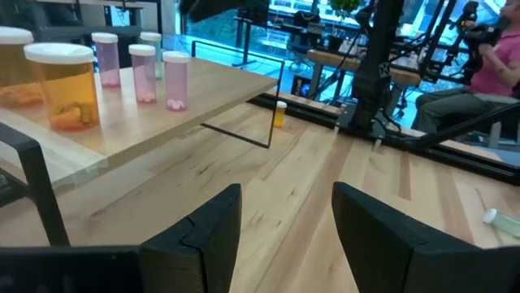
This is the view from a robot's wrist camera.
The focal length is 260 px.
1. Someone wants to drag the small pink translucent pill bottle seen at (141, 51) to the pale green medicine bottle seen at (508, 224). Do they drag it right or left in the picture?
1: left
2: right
2: right
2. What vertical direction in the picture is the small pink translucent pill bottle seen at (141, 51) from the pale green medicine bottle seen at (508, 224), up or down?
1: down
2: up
2: up
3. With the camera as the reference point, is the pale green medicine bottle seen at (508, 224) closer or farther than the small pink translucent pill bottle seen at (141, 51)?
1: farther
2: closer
1: farther
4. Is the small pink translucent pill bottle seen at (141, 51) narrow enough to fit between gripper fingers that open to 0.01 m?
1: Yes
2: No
2: No
